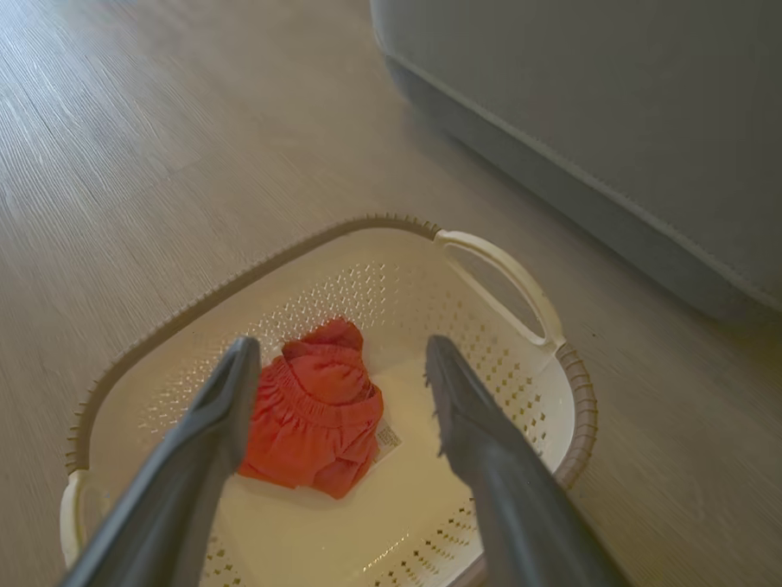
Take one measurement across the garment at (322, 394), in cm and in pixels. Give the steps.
Real size: about 14.5 cm
Edge pixels: (303, 485), (339, 319)
Size in pixels = sqrt((339 - 303)^2 + (485 - 319)^2) = 170 px
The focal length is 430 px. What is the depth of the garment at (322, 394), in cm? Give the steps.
Distance = focal length * real size / size in pixels = 430 * 14.5 / 170 = 36.7 cm
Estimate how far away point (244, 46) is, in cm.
70.9
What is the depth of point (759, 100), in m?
0.24
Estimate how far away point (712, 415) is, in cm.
38.9
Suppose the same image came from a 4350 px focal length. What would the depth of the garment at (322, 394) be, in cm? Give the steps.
Distance = focal length * real size / size in pixels = 4350 * 14.5 / 170 = 371.0 cm
